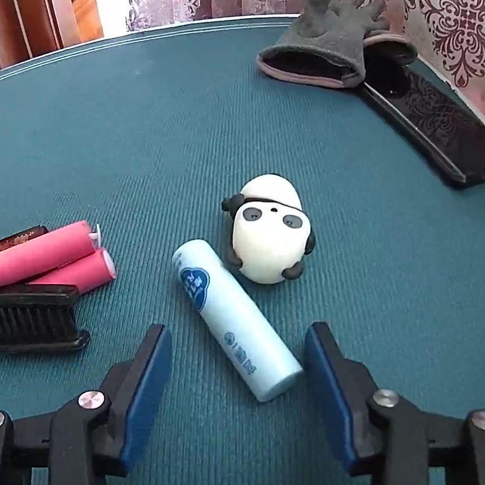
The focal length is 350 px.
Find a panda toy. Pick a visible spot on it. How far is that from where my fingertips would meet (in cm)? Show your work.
Where the fingertips would meet: pixel (240, 340), depth ≈ 12.9 cm
Panda toy: pixel (273, 237), depth ≈ 12.8 cm
Ahead = object depth - fingertip depth = 12.8 - 12.9 = -0.1 cm
Right of the fingertips ≈ 1.2 cm
Down from the fingertips ≈ -3.9 cm
Straight-line distance = √(ahead² + right² + down²) = √((-0.1)² + 1.2² + (-3.9)²) = 4.1 cm
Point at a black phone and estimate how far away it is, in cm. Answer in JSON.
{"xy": [442, 129], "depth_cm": 19.6}
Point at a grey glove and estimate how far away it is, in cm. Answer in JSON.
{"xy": [320, 50], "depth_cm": 22.4}
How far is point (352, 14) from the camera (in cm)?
26.1
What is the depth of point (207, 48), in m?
0.315
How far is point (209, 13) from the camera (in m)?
0.439
